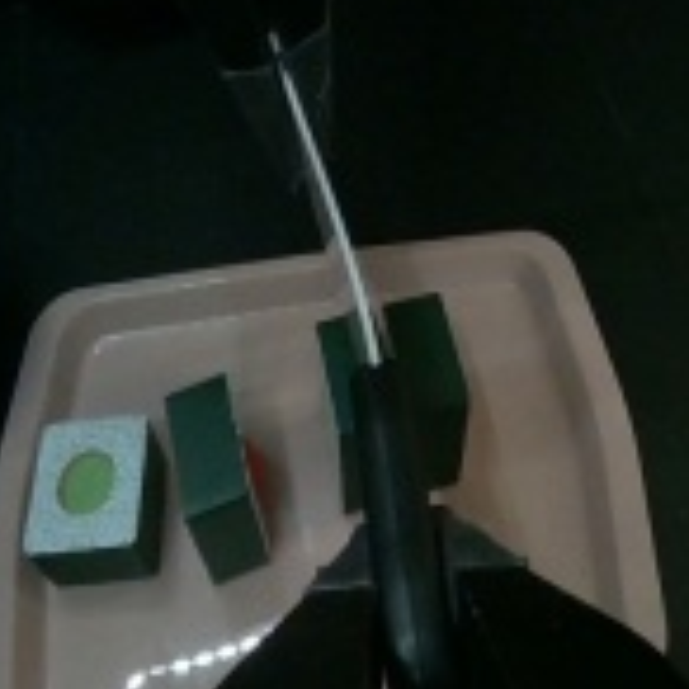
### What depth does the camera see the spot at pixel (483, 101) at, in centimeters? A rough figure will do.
approximately 35 cm

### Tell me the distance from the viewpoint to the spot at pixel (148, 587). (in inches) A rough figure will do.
approximately 10 in

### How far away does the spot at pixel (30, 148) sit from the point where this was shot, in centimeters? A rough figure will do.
approximately 36 cm

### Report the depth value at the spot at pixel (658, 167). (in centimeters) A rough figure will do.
approximately 32 cm

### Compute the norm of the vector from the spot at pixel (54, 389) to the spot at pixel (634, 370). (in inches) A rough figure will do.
approximately 8 in

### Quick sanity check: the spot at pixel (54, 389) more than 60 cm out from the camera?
no

